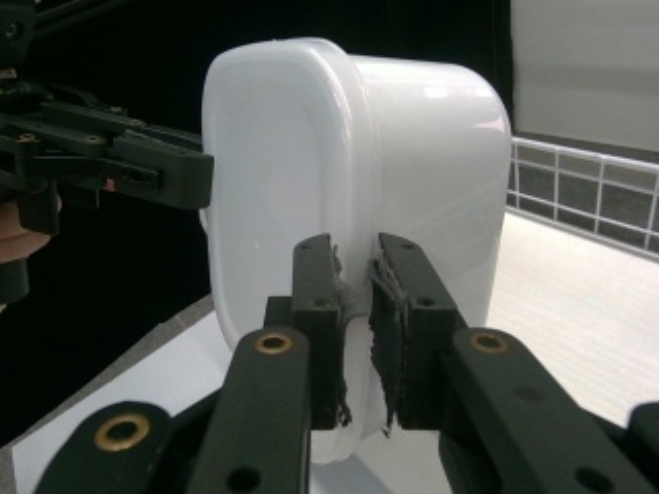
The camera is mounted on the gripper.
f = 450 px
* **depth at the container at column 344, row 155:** 11.6 cm.
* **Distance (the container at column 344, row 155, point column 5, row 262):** 18.3 cm.
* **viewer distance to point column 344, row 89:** 11.5 cm.
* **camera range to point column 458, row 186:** 15.5 cm.
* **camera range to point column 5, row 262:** 20.5 cm.
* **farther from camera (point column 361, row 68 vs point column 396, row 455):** Point column 396, row 455.
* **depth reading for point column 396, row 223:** 13.4 cm.
